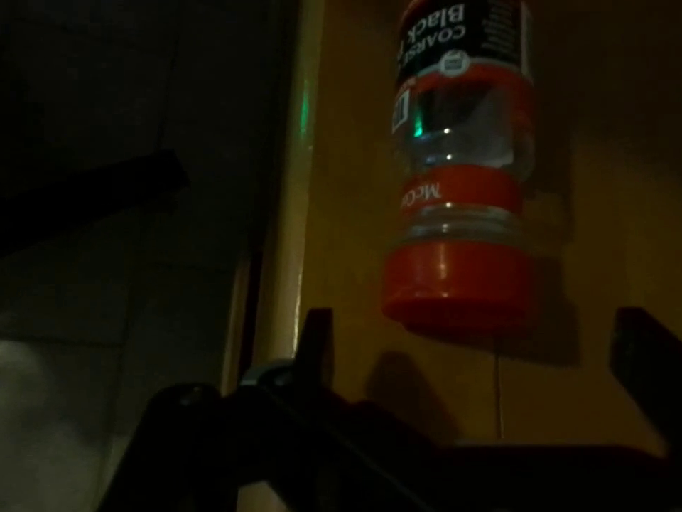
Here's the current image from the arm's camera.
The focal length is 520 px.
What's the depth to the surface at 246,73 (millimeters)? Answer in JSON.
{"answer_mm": 1128}
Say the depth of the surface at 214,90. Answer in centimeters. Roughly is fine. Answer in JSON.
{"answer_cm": 110}
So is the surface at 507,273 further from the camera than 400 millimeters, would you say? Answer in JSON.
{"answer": false}
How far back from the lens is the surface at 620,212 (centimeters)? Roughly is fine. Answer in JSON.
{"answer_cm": 25}
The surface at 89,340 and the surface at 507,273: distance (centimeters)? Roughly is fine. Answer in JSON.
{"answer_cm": 94}
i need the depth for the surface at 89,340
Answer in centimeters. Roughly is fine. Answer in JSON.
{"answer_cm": 95}
